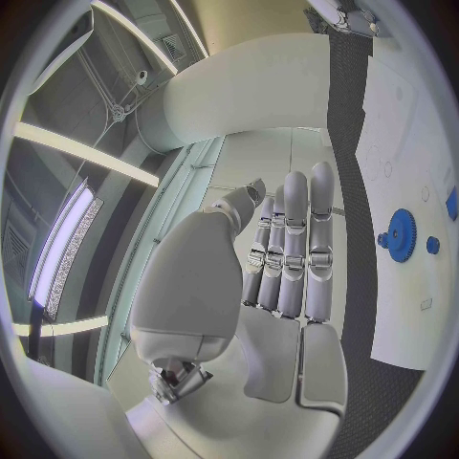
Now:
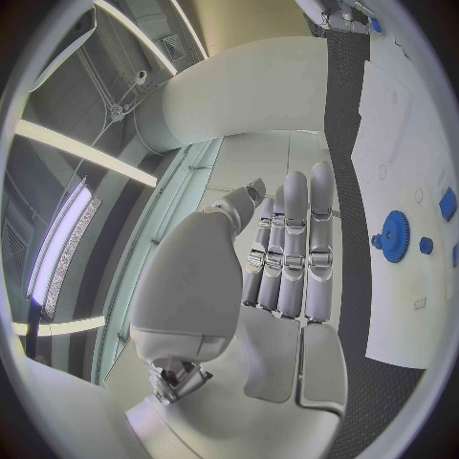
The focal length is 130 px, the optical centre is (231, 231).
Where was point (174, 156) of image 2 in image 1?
[176, 155]
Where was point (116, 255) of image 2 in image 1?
[119, 255]
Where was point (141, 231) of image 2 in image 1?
[143, 231]
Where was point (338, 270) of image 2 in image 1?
[341, 269]
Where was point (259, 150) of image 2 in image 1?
[261, 148]
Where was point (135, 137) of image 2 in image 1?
[137, 137]
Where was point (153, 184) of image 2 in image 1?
[155, 183]
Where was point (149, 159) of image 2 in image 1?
[151, 159]
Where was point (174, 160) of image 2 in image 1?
[176, 159]
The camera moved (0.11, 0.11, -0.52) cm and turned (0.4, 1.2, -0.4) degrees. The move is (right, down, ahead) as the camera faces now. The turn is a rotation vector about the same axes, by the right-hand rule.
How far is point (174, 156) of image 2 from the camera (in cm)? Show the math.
Match in image 1: (176, 155)
Lens distortion: too large to triangulate
Depth ≈ 178.7 cm
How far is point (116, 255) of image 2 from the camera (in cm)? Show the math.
Match in image 1: (119, 255)
Lens distortion: too large to triangulate
Depth ≈ 122.2 cm
